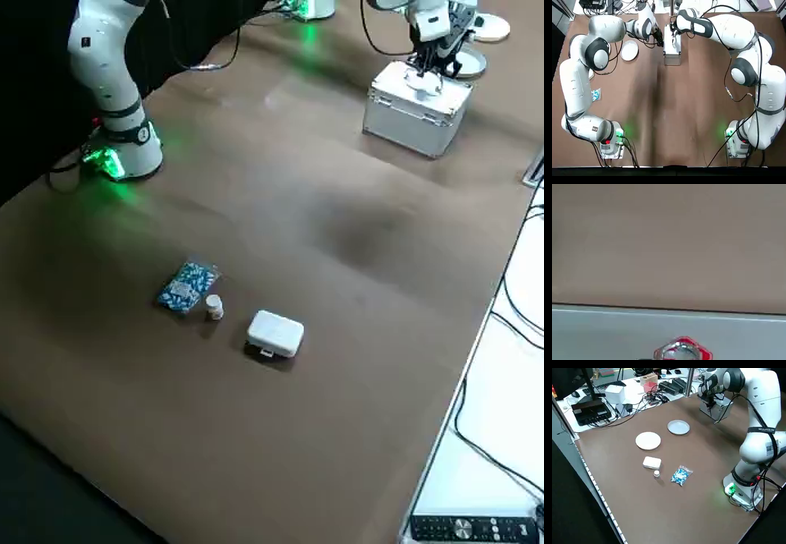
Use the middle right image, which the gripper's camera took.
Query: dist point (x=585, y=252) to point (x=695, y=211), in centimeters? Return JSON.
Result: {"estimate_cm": 8.2}
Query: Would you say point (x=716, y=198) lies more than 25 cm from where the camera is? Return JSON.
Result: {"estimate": false}
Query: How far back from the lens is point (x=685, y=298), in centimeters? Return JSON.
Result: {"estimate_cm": 23.6}
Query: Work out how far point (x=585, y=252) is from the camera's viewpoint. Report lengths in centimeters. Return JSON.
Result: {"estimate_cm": 22.4}
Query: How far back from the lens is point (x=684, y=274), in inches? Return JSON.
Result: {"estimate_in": 8.9}
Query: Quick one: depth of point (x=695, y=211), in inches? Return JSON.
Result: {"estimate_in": 8.0}
